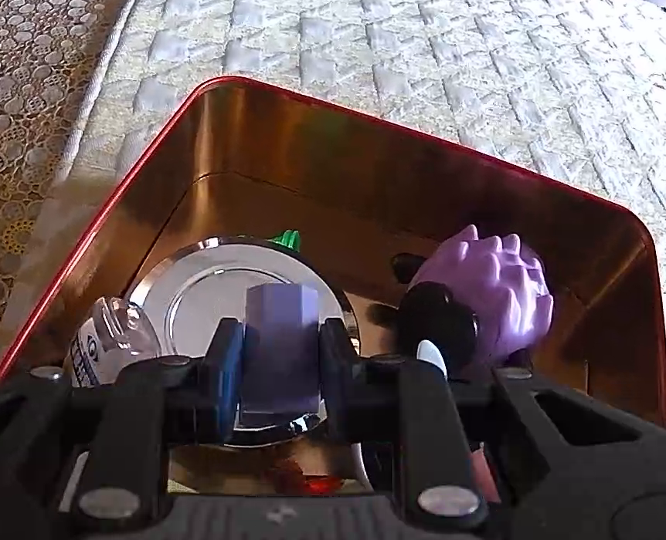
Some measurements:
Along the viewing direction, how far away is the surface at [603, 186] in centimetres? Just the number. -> 30.4
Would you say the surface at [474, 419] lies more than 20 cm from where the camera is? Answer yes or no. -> no
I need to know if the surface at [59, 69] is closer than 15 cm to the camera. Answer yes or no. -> no
